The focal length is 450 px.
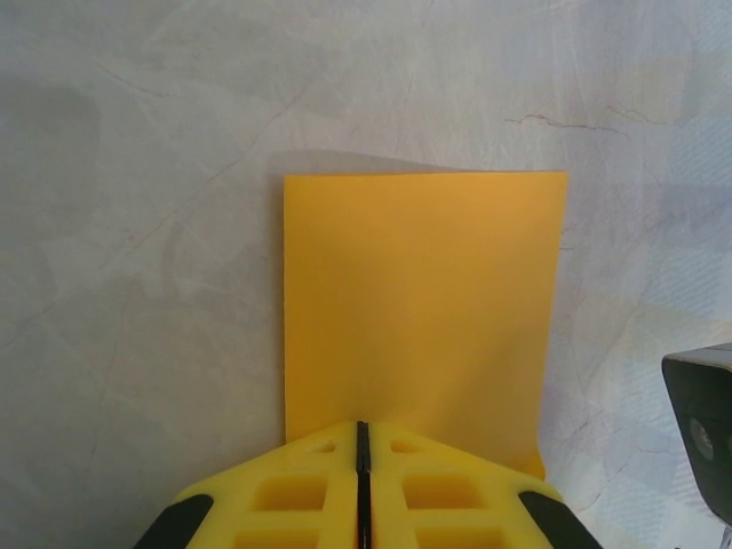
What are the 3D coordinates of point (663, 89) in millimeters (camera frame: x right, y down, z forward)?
(114, -70, 166)

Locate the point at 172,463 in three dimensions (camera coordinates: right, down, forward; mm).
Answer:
(-29, 29, 70)

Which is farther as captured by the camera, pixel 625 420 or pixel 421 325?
pixel 625 420

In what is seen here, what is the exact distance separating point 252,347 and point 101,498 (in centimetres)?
3.0

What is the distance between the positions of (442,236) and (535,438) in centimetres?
9.2

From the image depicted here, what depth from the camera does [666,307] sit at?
0.713 ft

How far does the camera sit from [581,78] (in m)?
0.126

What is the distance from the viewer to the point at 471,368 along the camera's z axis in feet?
0.384

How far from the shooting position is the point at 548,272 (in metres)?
0.133

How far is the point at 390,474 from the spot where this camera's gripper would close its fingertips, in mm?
26

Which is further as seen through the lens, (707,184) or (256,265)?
(707,184)

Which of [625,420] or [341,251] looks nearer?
[341,251]

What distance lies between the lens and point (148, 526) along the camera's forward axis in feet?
0.227

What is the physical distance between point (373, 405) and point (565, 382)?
9.5 centimetres

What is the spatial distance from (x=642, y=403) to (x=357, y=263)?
208 mm

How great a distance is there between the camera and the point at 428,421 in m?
0.109

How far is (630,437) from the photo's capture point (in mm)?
222

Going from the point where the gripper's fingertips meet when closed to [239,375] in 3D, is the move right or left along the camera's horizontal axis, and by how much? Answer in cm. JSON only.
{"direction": "left", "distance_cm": 2.1}

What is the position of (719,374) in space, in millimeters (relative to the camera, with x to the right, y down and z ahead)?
(89, 24, 109)

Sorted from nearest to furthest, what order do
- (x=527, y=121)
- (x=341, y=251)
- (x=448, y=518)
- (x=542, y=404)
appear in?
(x=448, y=518), (x=341, y=251), (x=527, y=121), (x=542, y=404)

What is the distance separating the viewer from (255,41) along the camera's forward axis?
66mm

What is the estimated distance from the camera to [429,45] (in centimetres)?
8.8

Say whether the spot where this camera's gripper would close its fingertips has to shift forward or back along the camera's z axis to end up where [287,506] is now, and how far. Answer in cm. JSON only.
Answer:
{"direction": "back", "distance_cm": 2.1}

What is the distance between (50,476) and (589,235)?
0.153m

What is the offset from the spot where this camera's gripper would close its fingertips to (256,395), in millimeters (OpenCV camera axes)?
(-19, -15, -15)

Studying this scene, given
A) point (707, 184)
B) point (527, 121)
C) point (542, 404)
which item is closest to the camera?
point (527, 121)

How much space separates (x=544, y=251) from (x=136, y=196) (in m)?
0.108
